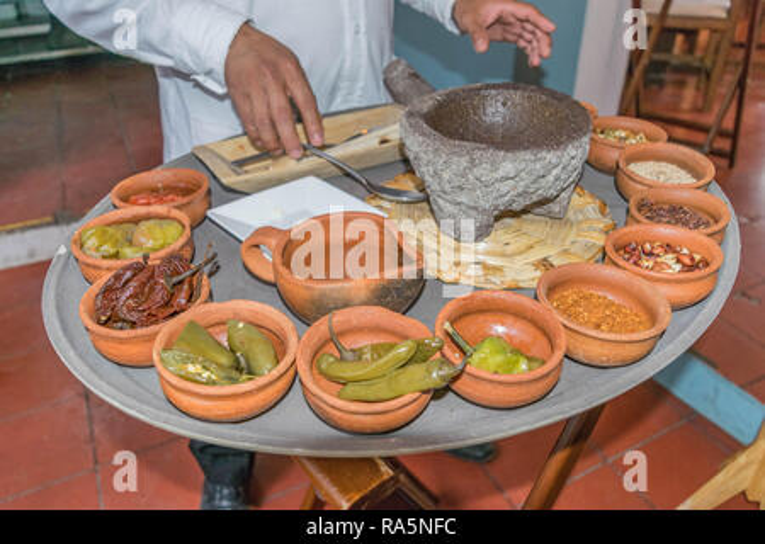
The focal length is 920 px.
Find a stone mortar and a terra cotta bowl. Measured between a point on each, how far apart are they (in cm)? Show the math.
Stone mortar: pixel (495, 153), depth ≈ 89.2 cm
Terra cotta bowl: pixel (337, 264), depth ≈ 90.5 cm
Offset in the image plane ≈ 18.7 cm
Depth offset = 90.5 - 89.2 = 1.3 cm
Total distance = √(offset in the image plane² + depth offset²) = √(18.7² + 1.3²) = 18.7 cm
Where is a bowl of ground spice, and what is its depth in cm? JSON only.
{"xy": [604, 313], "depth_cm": 86.1}
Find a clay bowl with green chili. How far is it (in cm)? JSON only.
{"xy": [230, 393], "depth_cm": 75.9}
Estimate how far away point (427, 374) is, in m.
0.76
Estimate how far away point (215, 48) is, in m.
1.07
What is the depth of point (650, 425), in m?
1.51
